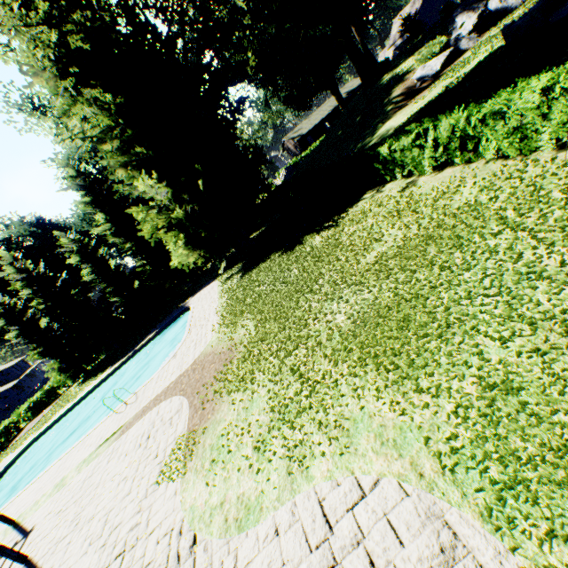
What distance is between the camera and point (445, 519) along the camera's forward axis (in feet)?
10.9

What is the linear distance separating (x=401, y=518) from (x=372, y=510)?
414 millimetres

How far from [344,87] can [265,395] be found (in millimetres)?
76348

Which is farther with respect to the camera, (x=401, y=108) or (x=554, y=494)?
(x=401, y=108)

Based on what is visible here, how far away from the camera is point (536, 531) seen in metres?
2.80

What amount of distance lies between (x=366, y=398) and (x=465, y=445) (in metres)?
1.77

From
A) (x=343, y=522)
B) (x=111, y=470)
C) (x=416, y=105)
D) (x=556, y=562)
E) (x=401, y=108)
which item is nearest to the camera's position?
(x=556, y=562)

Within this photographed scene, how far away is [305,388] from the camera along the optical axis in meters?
6.53

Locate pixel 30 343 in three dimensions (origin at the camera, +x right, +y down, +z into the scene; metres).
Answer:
(-26.07, 6.07, 29.22)

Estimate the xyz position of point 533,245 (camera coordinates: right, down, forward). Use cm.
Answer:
(474, -73, 539)

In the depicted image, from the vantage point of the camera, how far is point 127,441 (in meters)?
10.9

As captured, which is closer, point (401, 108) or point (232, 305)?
point (232, 305)

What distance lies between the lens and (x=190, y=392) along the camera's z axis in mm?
10570

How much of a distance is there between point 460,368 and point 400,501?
2.16m

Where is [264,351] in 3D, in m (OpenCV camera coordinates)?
(-0.64, 2.16, 9.14)

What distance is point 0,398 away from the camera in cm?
5956

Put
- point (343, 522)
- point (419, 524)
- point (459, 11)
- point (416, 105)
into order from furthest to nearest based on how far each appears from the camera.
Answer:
point (459, 11), point (416, 105), point (343, 522), point (419, 524)

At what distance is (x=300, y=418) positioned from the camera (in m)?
5.91

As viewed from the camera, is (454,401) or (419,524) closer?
(419,524)

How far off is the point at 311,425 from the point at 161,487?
4.75 metres

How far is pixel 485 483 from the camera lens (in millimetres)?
3342

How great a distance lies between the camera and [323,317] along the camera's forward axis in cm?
848

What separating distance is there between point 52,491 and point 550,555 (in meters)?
16.8
